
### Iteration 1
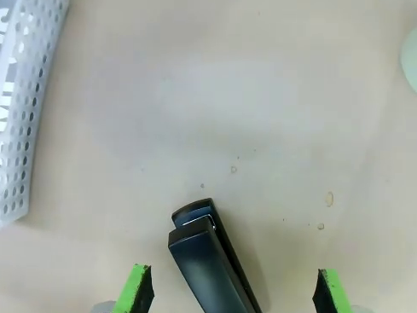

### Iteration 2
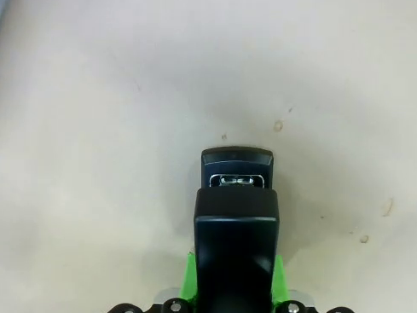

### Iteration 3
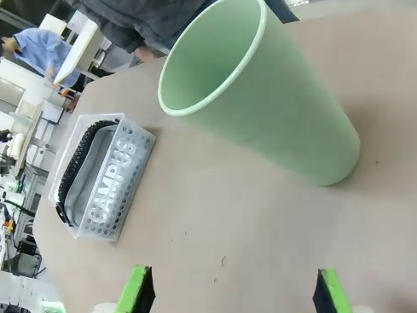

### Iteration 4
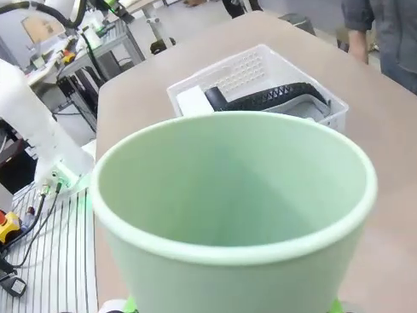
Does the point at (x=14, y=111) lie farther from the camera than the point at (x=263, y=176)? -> Yep
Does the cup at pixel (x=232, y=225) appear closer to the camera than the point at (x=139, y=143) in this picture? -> Nope
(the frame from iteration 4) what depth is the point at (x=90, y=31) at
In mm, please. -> 1967 mm from the camera.
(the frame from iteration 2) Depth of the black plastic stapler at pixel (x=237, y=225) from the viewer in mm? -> It's about 97 mm away.
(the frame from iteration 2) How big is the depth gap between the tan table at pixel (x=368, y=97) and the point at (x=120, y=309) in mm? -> 44 mm farther.
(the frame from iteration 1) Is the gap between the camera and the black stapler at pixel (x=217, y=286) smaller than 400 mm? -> Yep
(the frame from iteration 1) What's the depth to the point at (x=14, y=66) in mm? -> It's about 181 mm away.
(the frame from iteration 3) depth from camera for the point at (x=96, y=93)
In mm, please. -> 938 mm, roughly.
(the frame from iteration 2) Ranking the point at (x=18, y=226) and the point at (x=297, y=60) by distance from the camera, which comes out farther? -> The point at (x=18, y=226) is more distant.
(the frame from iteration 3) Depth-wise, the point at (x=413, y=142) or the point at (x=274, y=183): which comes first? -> Pretty sure it's the point at (x=413, y=142).
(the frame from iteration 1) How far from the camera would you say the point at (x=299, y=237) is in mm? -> It's roughly 222 mm from the lens.
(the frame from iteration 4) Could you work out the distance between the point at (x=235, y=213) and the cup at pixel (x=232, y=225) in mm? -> Around 6 mm.
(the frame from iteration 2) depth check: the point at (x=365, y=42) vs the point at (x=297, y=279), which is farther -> That's the point at (x=297, y=279).
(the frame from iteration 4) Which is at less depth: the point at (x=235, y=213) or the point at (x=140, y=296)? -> The closer one is the point at (x=140, y=296).
